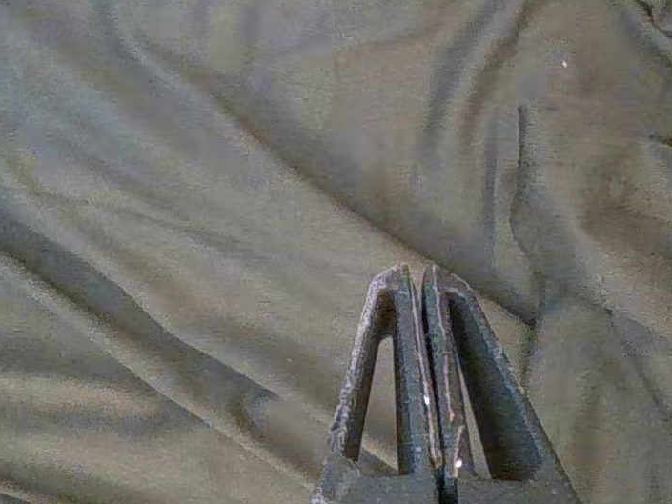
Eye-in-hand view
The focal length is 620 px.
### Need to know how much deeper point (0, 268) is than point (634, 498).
Point (0, 268) is 5.4 cm farther back.

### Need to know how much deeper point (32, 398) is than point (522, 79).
Point (32, 398) is 4.5 cm farther back.

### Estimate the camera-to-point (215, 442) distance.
Close to 23.4 cm.

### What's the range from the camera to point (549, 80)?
The camera is 20.5 cm from point (549, 80).

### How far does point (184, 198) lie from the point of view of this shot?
23.4 cm, roughly.

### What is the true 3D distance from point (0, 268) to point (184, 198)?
Close to 8.3 cm.

